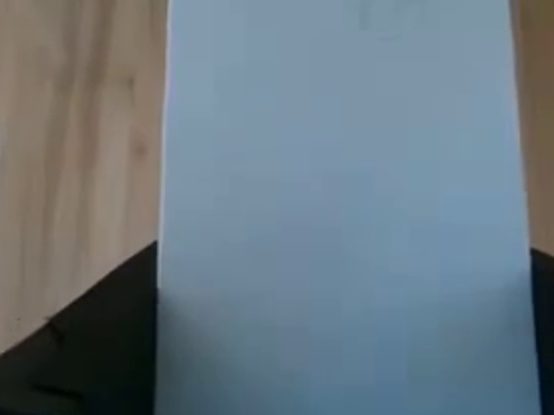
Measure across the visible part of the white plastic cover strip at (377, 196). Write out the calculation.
Physical size ≈ 5.1 cm
Opposite edges: (164, 196), (522, 196)
Size in pixels = 522 − 164 = 358 px
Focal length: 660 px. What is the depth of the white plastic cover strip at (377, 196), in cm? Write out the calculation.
Distance from the camera = focal length × physical size / size in pixels = 660 × 5.1 / 358 = 9.4 cm
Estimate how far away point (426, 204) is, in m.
0.094
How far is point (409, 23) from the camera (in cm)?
9.8
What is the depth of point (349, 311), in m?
0.091
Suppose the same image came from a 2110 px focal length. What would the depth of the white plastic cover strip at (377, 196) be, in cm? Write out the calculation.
Distance from the camera = focal length × physical size / size in pixels = 2110 × 5.1 / 358 = 30.1 cm
